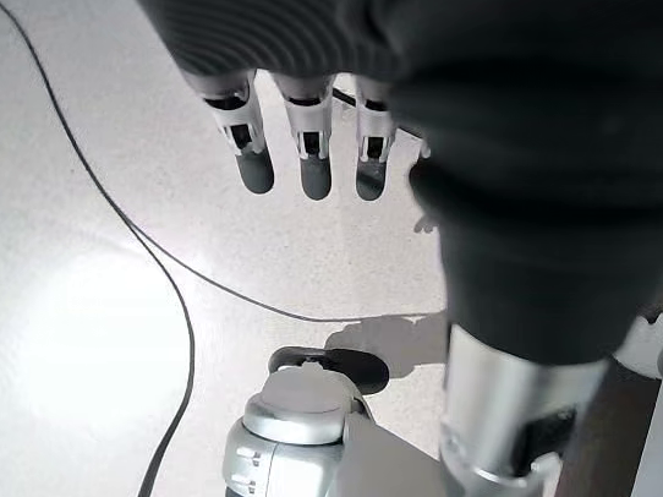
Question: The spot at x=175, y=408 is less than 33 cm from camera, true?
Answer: No.

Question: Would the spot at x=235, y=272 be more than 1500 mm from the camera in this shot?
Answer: No.

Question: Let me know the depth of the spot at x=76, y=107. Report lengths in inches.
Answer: That's 25.2 in.

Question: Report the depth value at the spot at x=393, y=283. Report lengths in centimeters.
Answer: 66.1 cm.

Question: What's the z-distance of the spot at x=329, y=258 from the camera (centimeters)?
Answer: Approximately 65.3 cm.

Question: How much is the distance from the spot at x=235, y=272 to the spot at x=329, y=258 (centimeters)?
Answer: It's about 16.1 cm.

